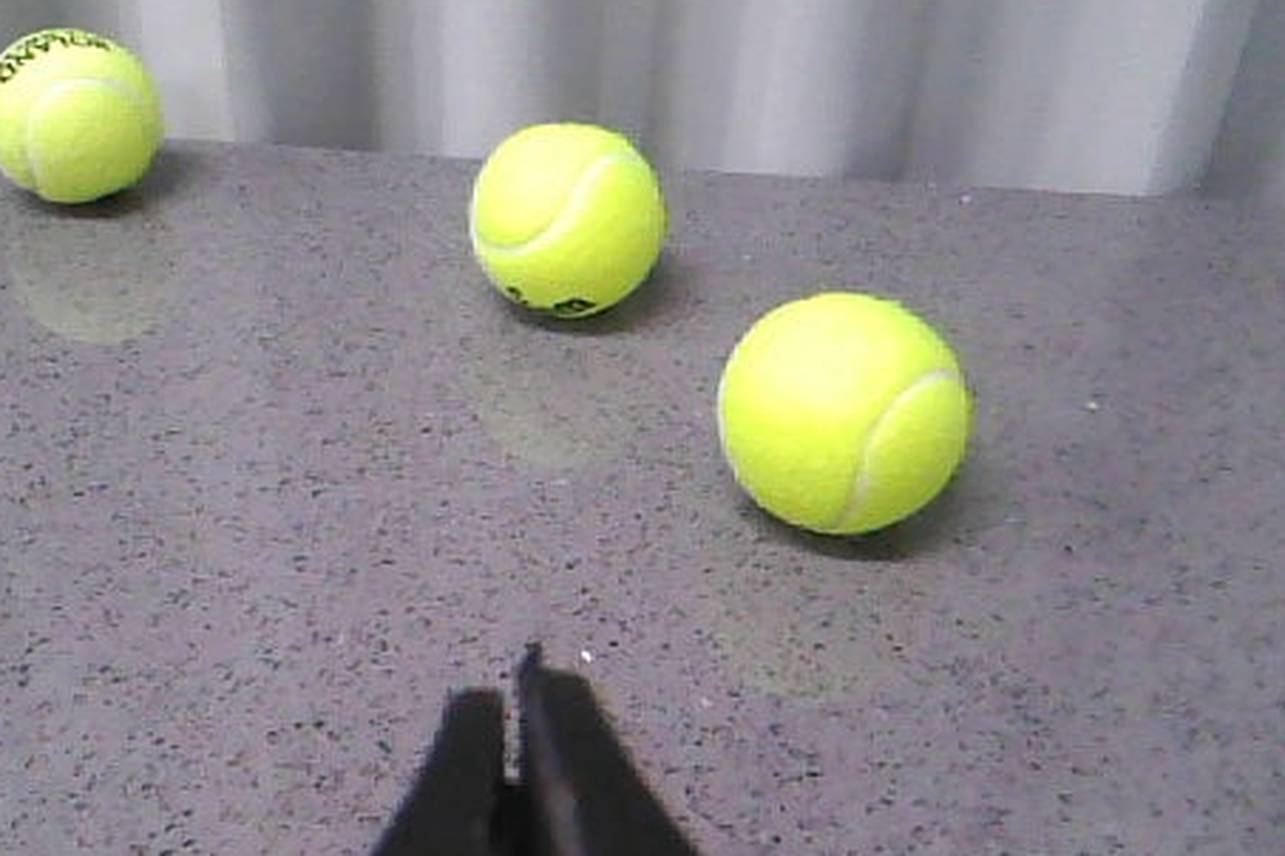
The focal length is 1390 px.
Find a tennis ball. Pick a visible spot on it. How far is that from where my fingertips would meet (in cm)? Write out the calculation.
Where the fingertips would meet: pixel (531, 786), depth ≈ 11.7 cm
Tennis ball: pixel (841, 392), depth ≈ 36.0 cm
Forward = object depth - fingertip depth = 36.0 - 11.7 = 24.3 cm
Right of the fingertips ≈ 8.6 cm
Down from the fingertips ≈ -3.5 cm
Straight-line distance = √(forward² + right² + down²) = √(24.3² + 8.6² + (-3.5)²) = 26.0 cm
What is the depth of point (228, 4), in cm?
58.8
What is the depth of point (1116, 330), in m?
0.495
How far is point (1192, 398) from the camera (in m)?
0.457
